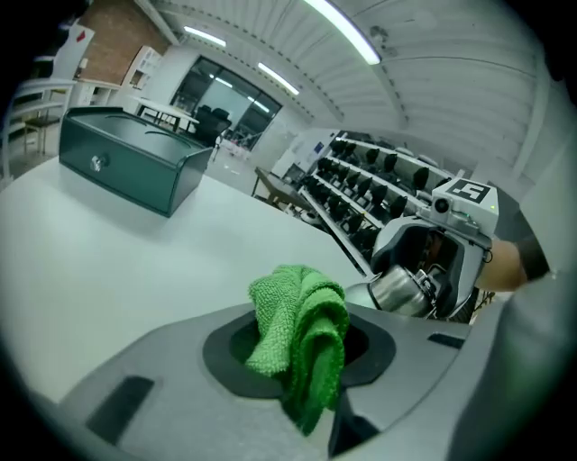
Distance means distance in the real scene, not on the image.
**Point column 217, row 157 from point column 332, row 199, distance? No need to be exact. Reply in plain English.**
Looks like 10 feet.

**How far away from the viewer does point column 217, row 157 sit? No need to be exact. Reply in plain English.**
Depth: 10 feet.

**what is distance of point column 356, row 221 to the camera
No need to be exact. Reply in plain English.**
Roughly 5 feet from the viewpoint.

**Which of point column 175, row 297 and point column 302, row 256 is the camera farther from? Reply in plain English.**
Looks like point column 302, row 256.

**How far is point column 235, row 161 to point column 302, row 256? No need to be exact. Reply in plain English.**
Roughly 14 feet.

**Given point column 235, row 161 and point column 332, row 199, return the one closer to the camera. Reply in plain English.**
Point column 332, row 199 is closer.

